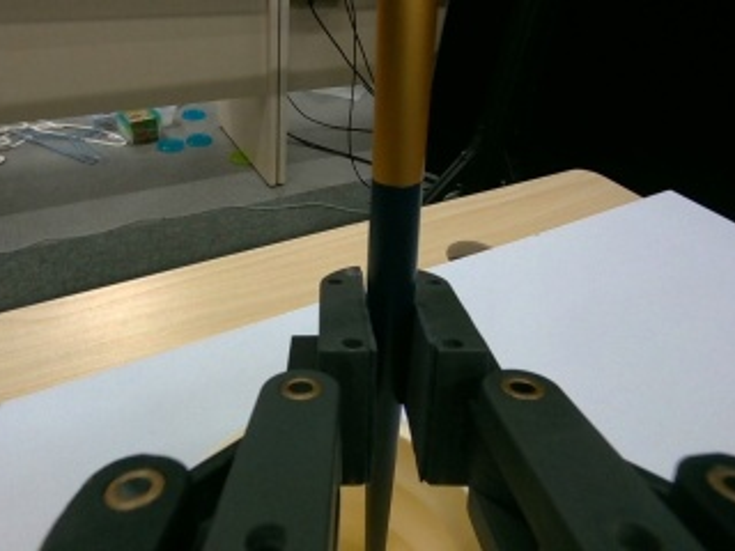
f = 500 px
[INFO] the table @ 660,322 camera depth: 37 centimetres
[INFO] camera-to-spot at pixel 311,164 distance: 188 centimetres
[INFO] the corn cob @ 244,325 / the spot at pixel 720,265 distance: no corn cob visible
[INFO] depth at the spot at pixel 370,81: 159 centimetres
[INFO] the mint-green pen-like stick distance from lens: can't see any mint-green pen-like stick
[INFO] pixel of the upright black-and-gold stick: 393,230
